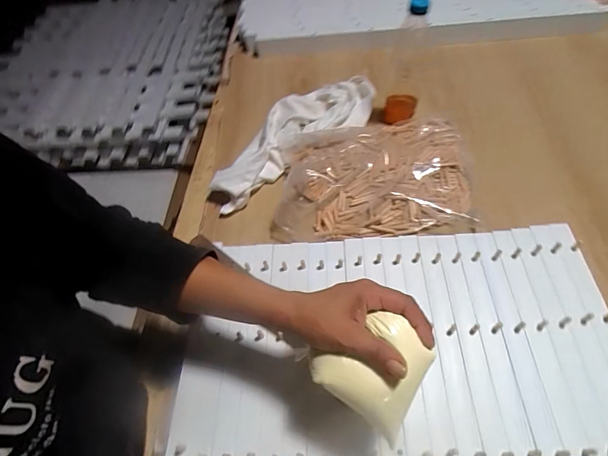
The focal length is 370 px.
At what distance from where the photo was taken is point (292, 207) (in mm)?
595

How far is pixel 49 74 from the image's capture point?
1.76 m

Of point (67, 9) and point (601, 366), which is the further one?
point (67, 9)

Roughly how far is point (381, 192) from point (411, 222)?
7.8 centimetres

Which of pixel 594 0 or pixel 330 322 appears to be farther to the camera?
pixel 594 0

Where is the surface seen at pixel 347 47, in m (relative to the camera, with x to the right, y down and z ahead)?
(0.097, -0.405, 0.822)

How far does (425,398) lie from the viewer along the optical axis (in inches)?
15.45

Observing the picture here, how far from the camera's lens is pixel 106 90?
1678mm

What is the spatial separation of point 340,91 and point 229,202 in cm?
31.8

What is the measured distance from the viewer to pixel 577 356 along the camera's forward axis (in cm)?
41.6

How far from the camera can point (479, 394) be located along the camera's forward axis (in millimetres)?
406

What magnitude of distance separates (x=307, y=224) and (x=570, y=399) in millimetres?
393

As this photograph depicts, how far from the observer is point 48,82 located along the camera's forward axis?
5.598 ft

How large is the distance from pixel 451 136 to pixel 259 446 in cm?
57.1

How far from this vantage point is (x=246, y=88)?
916 mm

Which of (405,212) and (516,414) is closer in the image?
(516,414)

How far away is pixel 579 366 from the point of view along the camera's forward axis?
1.344ft

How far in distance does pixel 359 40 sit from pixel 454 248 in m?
0.56

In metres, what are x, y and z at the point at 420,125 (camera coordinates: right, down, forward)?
(0.214, -0.188, 0.675)

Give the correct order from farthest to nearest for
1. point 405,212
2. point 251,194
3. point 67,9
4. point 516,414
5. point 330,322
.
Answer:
point 67,9 → point 251,194 → point 405,212 → point 516,414 → point 330,322

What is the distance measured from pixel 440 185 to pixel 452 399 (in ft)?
1.11

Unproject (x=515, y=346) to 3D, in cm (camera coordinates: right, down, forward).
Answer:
(24.6, 13.7, 42.6)

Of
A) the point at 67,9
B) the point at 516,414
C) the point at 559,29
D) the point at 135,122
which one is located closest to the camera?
the point at 516,414
